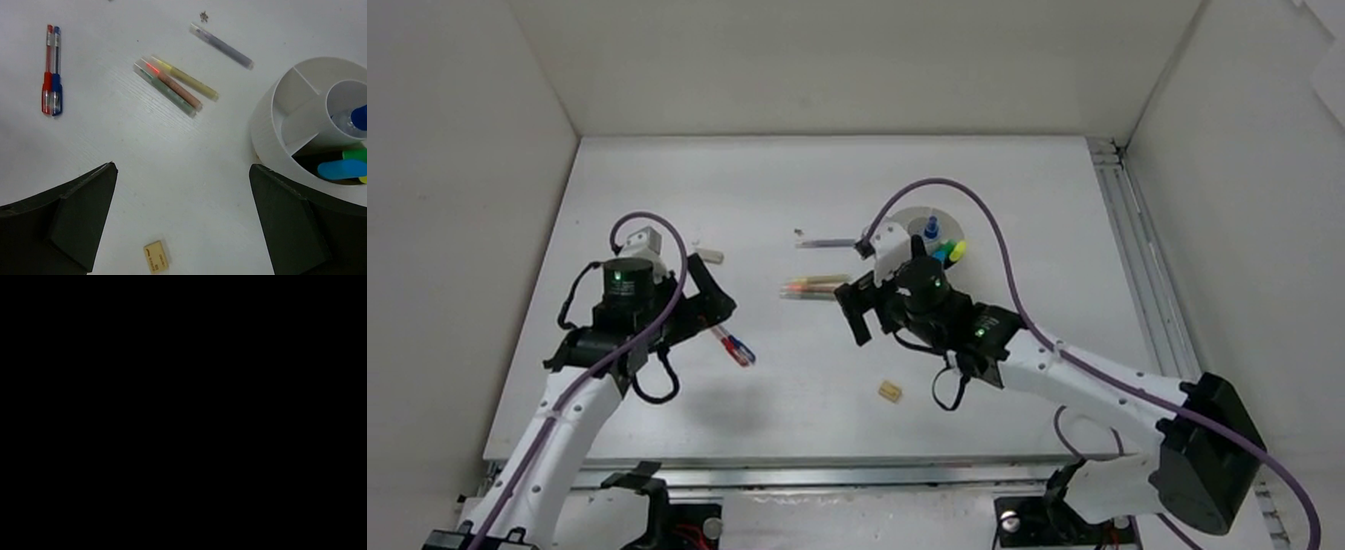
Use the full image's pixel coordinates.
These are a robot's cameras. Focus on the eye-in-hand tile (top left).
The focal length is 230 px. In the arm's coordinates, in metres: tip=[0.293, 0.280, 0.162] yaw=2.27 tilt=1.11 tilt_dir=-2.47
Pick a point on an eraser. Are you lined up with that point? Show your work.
Eraser: pixel (156, 257)
Where the gripper would land if lowered straight down: (176, 182)
Error right in the image ≈ -0.025 m
Error up in the image ≈ -0.090 m
Image right, in the arm's axes = (cos(yaw), sin(yaw)) = (cos(2.27), sin(2.27)) = (-0.644, 0.765)
Image up, in the arm's axes = (-sin(yaw), cos(yaw)) = (-0.765, -0.644)
Move = error right · image right + error up · image up = -0.025 · (-0.644, 0.765) + (-0.090) · (-0.765, -0.644) = (0.085, 0.039) m
Goal = tip + move = (0.293, 0.280) + (0.085, 0.039) = (0.378, 0.319) m
Distance to move = √(0.085² + 0.039²) = 0.094 m
Lined up (within 0.02 m)? 0.094 ≥ 0.02, so no
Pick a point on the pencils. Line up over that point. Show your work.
Pencils: pixel (175, 86)
Where the gripper would land if lowered straight down: (176, 182)
Error right in the image ≈ -0.003 m
Error up in the image ≈ 0.137 m
Image right, in the arm's axes = (cos(yaw), sin(yaw)) = (cos(2.27), sin(2.27)) = (-0.644, 0.765)
Image up, in the arm's axes = (-sin(yaw), cos(yaw)) = (-0.765, -0.644)
Move = error right · image right + error up · image up = -0.003 · (-0.644, 0.765) + 0.137 · (-0.765, -0.644) = (-0.103, -0.091) m
Goal = tip + move = (0.293, 0.280) + (-0.103, -0.091) = (0.190, 0.189) m
Distance to move = √((-0.103)² + (-0.091)²) = 0.137 m
Lined up to begin with (within 0.02 m)? 0.137 ≥ 0.02, so no
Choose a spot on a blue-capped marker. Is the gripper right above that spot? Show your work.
Blue-capped marker: pixel (358, 117)
Where the gripper would land if lowered straight down: (176, 182)
Error right in the image ≈ 0.167 m
Error up in the image ≈ 0.051 m
Image right, in the arm's axes = (cos(yaw), sin(yaw)) = (cos(2.27), sin(2.27)) = (-0.644, 0.765)
Image up, in the arm's axes = (-sin(yaw), cos(yaw)) = (-0.765, -0.644)
Move = error right · image right + error up · image up = 0.167 · (-0.644, 0.765) + 0.051 · (-0.765, -0.644) = (-0.147, 0.095) m
Goal = tip + move = (0.293, 0.280) + (-0.147, 0.095) = (0.146, 0.375) m
Distance to move = √((-0.147)² + 0.095²) = 0.175 m
Lined up (within 0.02 m)? 0.175 ≥ 0.02, so no
